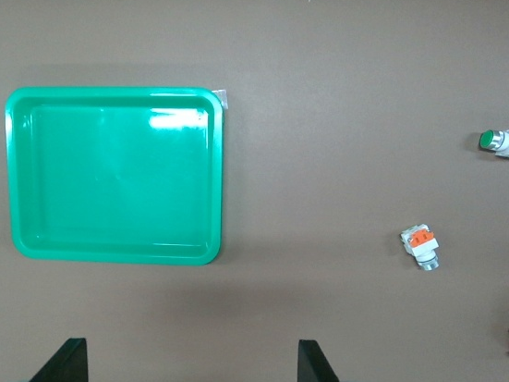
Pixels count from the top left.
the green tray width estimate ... 32.8 cm
